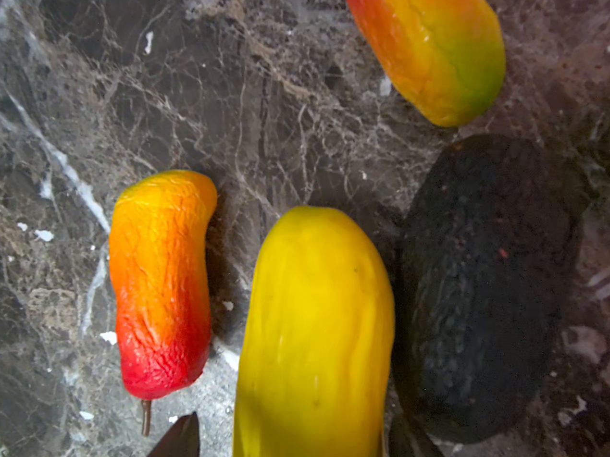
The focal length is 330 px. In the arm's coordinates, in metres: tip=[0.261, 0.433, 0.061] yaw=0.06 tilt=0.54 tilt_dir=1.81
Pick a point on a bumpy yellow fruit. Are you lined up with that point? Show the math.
Bumpy yellow fruit: pixel (319, 335)
Going straight down, the gripper lands at: (288, 429)
Offset right in the picture ~ 0.010 m
Offset up in the picture ~ 0.025 m
Picture right, in the arm's axes = (cos(yaw), sin(yaw)) = (cos(0.06), sin(0.06)) = (0.998, 0.060)
Picture up, in the arm's axes = (-sin(yaw), cos(yaw)) = (-0.060, 0.998)
Move = offset right * picture right + offset up * picture up = 0.010 * (0.998, 0.060) + 0.025 * (-0.060, 0.998) = (0.008, 0.026) m
Goal = tip + move = (0.261, 0.433) + (0.008, 0.026) = (0.269, 0.459) m
Distance to move = sqrt(0.008**2 + 0.026**2) = 0.027 m
Lined up (within 0.02 m)? 0.027 >= 0.02, so no
